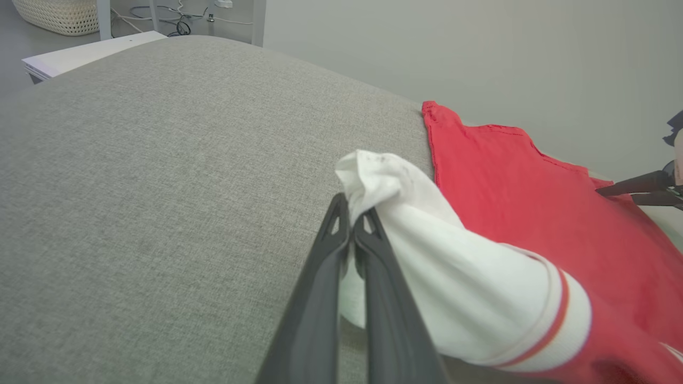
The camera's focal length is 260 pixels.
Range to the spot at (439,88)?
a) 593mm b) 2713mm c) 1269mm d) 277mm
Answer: a) 593mm
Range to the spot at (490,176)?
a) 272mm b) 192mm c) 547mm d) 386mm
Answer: a) 272mm
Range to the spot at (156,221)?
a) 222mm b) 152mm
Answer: b) 152mm
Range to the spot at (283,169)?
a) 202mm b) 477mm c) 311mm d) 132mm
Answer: a) 202mm
